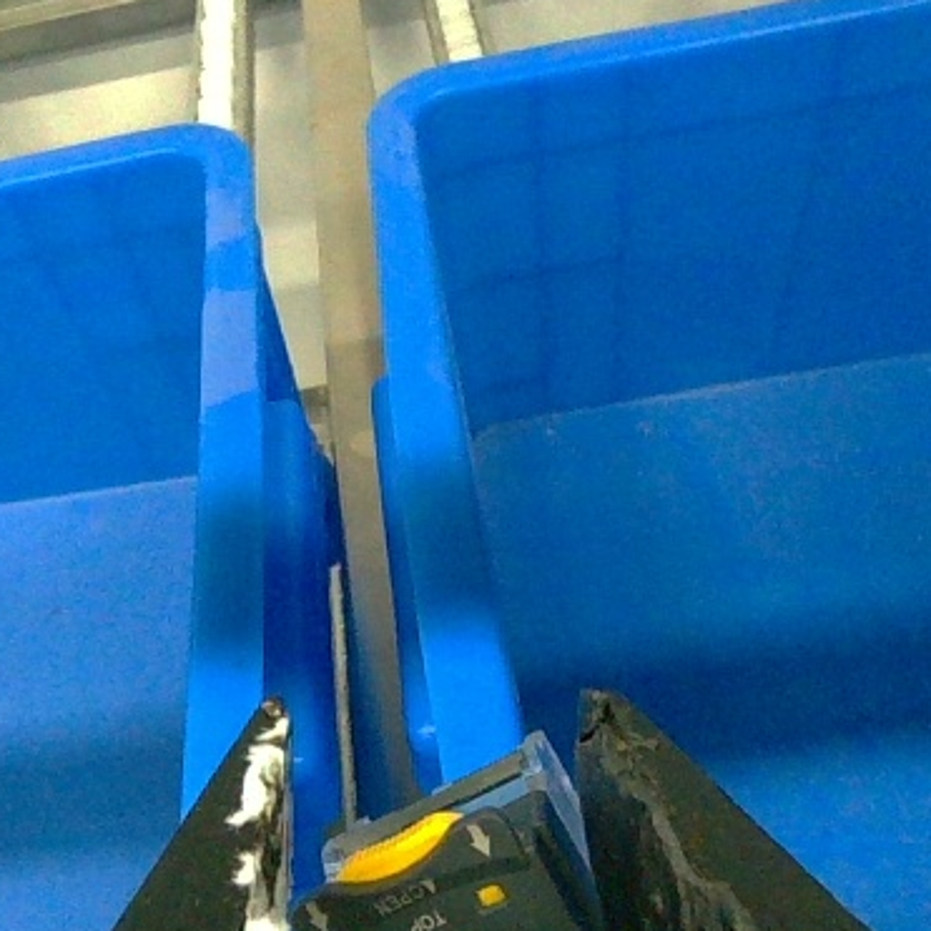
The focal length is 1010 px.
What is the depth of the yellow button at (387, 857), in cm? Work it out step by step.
Real size: about 1.1 cm
Opposite edges: (338, 882), (453, 824)
Apparent size = sqrt((453 - 338)^2 + (882 - 824)^2) = 129 px
Distance = focal length * real size / apparent size = 1010 * 1.1 / 129 = 8.6 cm
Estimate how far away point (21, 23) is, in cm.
86.7
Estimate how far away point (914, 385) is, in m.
0.404
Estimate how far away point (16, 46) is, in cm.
87.2
